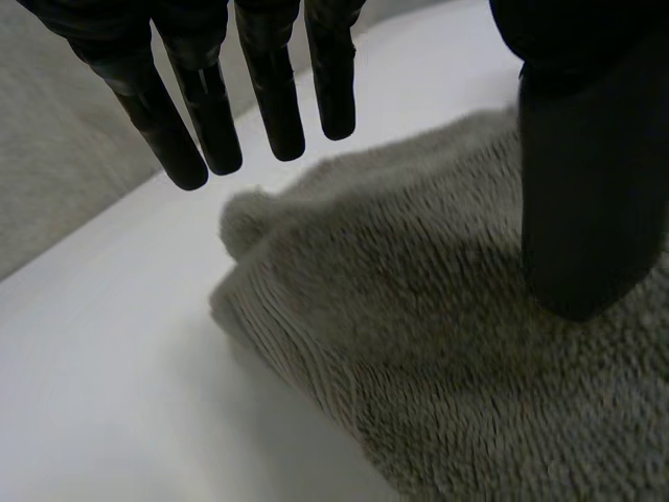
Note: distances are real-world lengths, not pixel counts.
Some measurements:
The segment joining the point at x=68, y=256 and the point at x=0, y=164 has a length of 14.8 cm.
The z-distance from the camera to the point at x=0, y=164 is 50.5 cm.
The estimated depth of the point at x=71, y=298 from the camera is 39.1 cm.
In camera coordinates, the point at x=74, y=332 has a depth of 33.6 cm.
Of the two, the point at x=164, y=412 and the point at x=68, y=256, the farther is the point at x=68, y=256.
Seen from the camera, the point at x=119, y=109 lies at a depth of 58.5 cm.
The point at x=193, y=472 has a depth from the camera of 19.2 cm.
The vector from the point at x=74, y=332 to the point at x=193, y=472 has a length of 21.0 cm.
